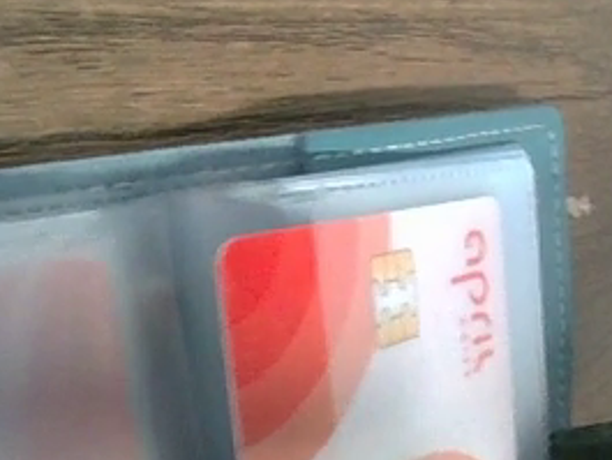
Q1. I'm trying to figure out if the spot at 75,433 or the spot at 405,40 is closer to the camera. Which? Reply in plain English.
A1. Looks like the spot at 75,433.

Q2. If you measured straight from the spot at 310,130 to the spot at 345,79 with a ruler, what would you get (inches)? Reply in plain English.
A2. I get 0.4 in.

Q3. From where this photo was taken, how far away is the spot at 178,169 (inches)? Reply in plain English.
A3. The depth is 4.2 in.

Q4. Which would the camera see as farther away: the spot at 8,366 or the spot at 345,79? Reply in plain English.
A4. That's the spot at 345,79.

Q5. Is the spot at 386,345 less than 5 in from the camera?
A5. Yes.

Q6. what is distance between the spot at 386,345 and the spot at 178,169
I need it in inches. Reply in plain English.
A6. Best guess: 1.2 in.

